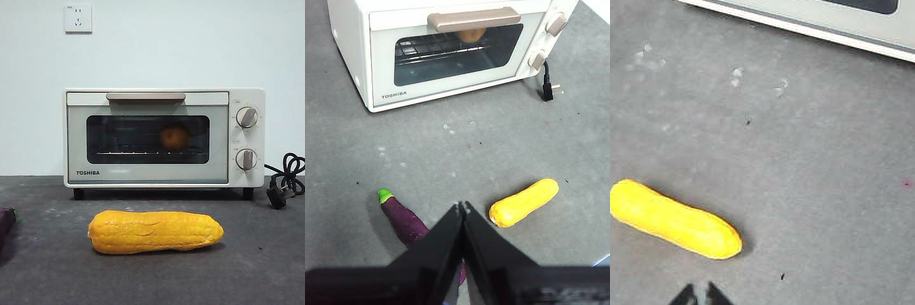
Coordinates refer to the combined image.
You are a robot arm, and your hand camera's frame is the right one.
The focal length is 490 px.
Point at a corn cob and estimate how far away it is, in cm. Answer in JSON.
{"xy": [673, 220], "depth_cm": 41.2}
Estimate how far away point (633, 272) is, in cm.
43.5
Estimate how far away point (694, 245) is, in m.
0.408
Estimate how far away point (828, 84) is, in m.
0.477
